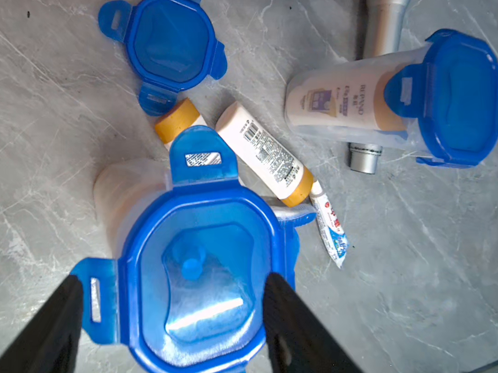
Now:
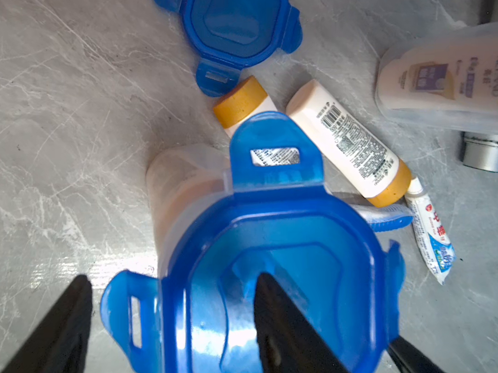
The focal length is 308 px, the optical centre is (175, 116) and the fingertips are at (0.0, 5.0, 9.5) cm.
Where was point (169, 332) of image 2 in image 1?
[123, 302]
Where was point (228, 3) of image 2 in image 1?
[166, 35]
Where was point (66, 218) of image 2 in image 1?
[13, 235]
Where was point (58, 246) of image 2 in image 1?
[4, 264]
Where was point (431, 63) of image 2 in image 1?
[321, 89]
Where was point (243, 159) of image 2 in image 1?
[180, 161]
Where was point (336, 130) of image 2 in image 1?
[255, 143]
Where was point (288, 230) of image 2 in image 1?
[213, 214]
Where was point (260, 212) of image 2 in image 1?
[192, 201]
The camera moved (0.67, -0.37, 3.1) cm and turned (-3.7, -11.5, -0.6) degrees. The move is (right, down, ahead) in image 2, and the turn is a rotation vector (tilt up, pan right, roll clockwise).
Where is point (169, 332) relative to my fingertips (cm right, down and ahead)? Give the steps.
Same point in image 1: (123, 302)
Lens distortion: small
Without the rotation = (123, 302) rotated by (3.7, 11.5, 0.6) degrees = (184, 273)
Disparity in y = 273 − 332 = -59 px
Pixels from centre = 273 − 116 = 157 px
Depth = (focal length × move down − pixels from centre × move ahead) ÷ disparity = (308 × (-0.37) − 157 × 3.1) ÷ (-59) = (-113.96 − 486.7) ÷ (-59) = -600.66 ÷ (-59) = 10.2 cm
Right of the camera ≈ -0.2 cm
Down from the camera ≈ 6.7 cm
Offset = (right, down, depth) − fingertips = (-0.2, 6.7, 10.2) − (0.0, 5.0, 9.5) = (-0.2, 1.7, 0.7) cm
Is that point where the fingertips would close? maybe
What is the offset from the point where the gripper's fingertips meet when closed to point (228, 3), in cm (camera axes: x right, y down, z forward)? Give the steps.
Same point in image 1: (166, 35)
Lens distortion: small, but non-square pixels can throw off triangulation
Estimated depth ≈ 23.7 cm
Right of the camera ≈ 4.1 cm
Down from the camera ≈ -8.2 cm
Offset = (right, down, depth) − fingertips = (4.1, -8.2, 23.7) − (0.0, 5.0, 9.5) = (4.1, -13.2, 14.2) cm
Is that point where the fingertips would close? no
